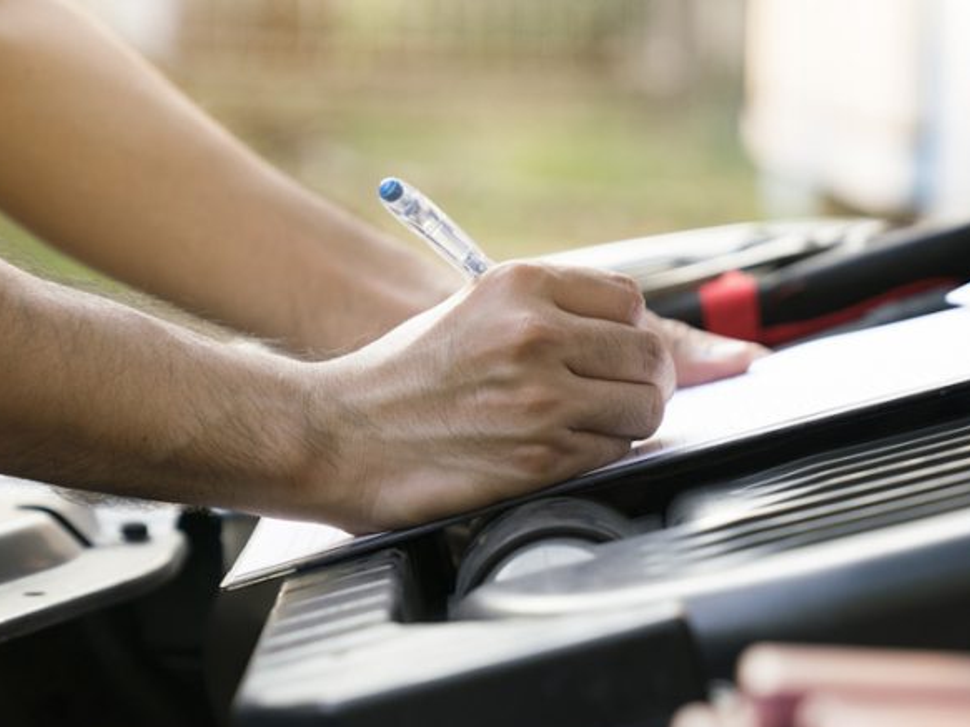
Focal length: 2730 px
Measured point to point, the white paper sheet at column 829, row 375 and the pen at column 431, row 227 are 16.3 cm apart.
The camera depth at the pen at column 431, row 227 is 94.1 cm.
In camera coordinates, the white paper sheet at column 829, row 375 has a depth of 85.5 cm.
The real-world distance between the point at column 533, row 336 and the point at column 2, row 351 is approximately 16.1 cm.
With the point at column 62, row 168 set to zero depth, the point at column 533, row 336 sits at -21.7 cm.
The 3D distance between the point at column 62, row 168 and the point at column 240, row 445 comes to 27.4 cm.
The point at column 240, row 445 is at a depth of 82.2 cm.
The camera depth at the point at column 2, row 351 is 80.0 cm.
